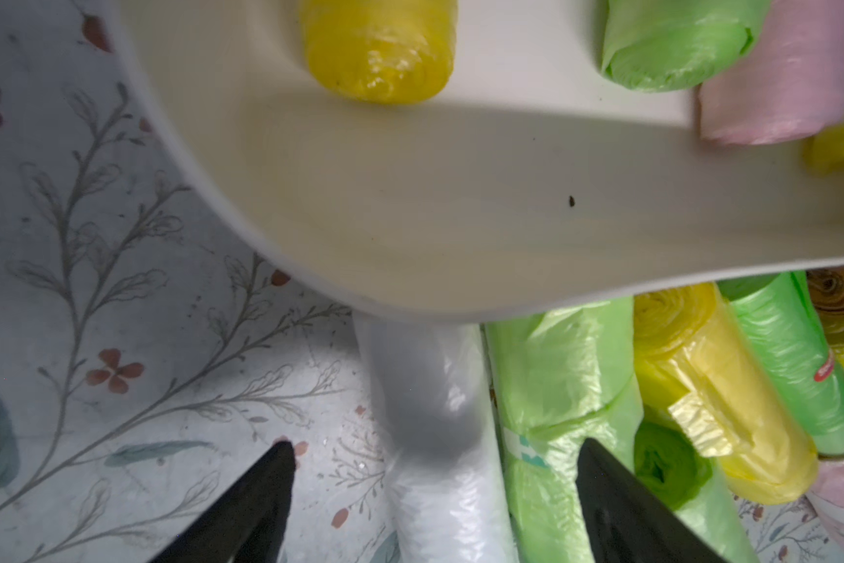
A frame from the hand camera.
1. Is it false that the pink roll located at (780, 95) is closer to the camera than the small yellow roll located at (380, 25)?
yes
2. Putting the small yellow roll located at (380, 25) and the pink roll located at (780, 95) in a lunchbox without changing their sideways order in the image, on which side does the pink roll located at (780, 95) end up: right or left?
right
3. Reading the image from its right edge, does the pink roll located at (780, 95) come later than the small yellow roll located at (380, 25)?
no
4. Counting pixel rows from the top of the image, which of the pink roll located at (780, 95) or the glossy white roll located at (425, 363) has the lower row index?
the pink roll
